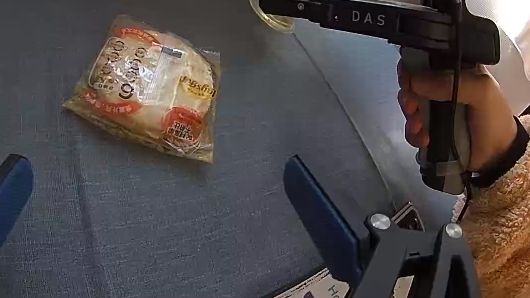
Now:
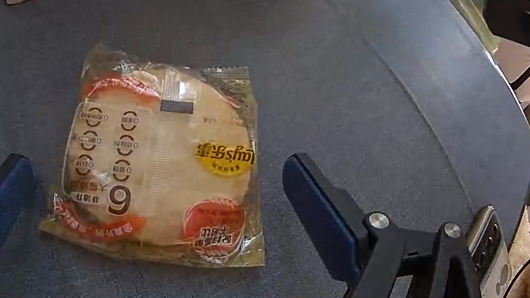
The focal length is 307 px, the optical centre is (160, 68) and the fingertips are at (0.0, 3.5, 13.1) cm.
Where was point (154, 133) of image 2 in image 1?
[155, 62]
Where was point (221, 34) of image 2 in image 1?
[207, 31]
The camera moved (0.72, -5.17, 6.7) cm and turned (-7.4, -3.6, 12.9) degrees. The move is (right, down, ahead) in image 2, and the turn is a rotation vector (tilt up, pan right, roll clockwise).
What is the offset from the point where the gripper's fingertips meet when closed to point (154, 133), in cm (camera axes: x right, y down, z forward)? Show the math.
In image 1: (155, 62)
Lens distortion: small
Corrected for the turn = (155, 62) rotated by (7.4, 3.6, -12.9) degrees = (168, 21)
Shift in y = 21 - 133 = -112 px
Pixels from centre = 21 - 68 = -47 px
Depth = (focal length · move down - pixels from centre · move ahead) / shift = (307 · (-5.17) - (-47) · 6.7) / (-112) = (-1587.19 - (-314.9)) / (-112) = -1272.29 / (-112) = 11.4 cm
Right of the camera = (x - centre x) · depth / focal length = (154 - 160) · 11.4 / 307 = -0.2 cm
Down from the camera = (y - centre y) · depth / focal length = (133 - 68) · 11.4 / 307 = 2.4 cm
Offset = (right, down, depth) - fingertips = (-0.2, 2.4, 11.4) - (0.0, 3.5, 13.1) = (-0.2, -1.1, -1.7) cm
Would the fingertips close on that exact spot? maybe
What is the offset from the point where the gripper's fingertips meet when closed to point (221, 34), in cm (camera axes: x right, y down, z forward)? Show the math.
In image 1: (207, 31)
Lens distortion: small
Corrected for the turn = (207, 31) rotated by (7.4, 3.6, -12.9) degrees = (214, -23)
Shift in y = -23 - 34 = -57 px
Pixels from centre = -23 - 68 = -91 px
Depth = (focal length · move down - pixels from centre · move ahead) / shift = (307 · (-5.17) - (-91) · 6.7) / (-57) = (-1587.19 - (-609.7)) / (-57) = -977.49 / (-57) = 17.1 cm
Right of the camera = (x - centre x) · depth / focal length = (221 - 160) · 17.1 / 307 = 3.4 cm
Down from the camera = (y - centre y) · depth / focal length = (34 - 68) · 17.1 / 307 = -1.9 cm
Offset = (right, down, depth) - fingertips = (3.4, -1.9, 17.1) - (0.0, 3.5, 13.1) = (3.4, -5.4, 4.0) cm
Would the fingertips close on that exact spot? no
